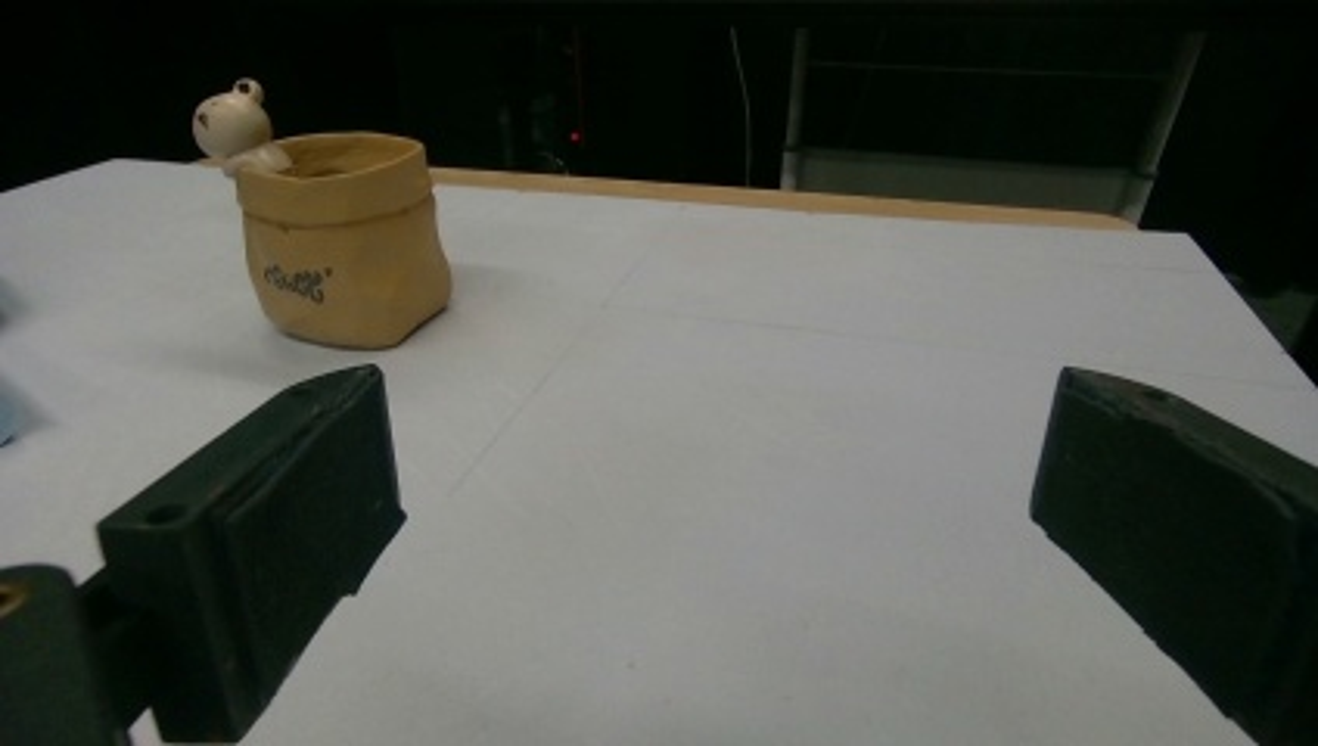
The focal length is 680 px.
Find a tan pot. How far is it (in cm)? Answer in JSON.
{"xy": [340, 231], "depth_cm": 26.5}
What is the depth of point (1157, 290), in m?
0.321
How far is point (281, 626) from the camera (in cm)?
6.6
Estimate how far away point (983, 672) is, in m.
0.160
